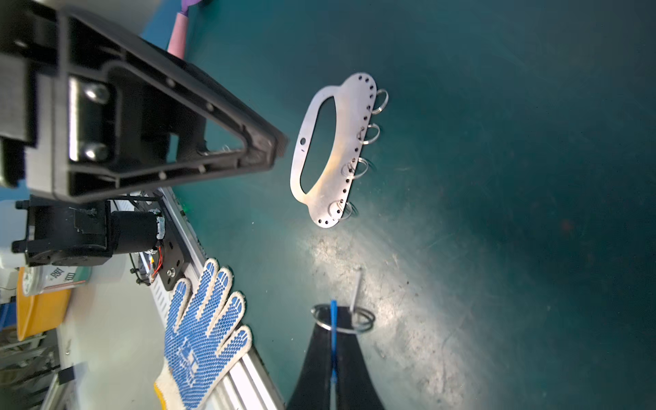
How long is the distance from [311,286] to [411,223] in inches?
4.74

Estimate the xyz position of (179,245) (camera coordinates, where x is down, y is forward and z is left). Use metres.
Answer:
(0.086, 0.358, 0.235)

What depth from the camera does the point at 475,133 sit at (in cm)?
18.0

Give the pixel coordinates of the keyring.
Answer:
[355,168]

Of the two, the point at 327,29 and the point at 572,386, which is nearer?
the point at 572,386

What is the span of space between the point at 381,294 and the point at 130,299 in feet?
1.617

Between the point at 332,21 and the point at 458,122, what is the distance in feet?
0.594

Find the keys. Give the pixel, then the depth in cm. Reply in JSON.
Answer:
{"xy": [357, 287], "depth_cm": 21.5}

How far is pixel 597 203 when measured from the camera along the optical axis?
0.468 ft

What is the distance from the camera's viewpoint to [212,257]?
329mm

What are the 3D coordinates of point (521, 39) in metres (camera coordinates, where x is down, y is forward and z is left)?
(-0.103, 0.171, -0.143)

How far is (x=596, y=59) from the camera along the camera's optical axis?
150 millimetres

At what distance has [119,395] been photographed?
411 millimetres

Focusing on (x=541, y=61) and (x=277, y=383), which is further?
(x=277, y=383)

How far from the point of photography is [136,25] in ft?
0.274

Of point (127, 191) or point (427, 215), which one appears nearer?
point (127, 191)

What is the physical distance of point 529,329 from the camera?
152 mm

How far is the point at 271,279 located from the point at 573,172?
0.279 metres

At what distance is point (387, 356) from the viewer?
19.4 cm
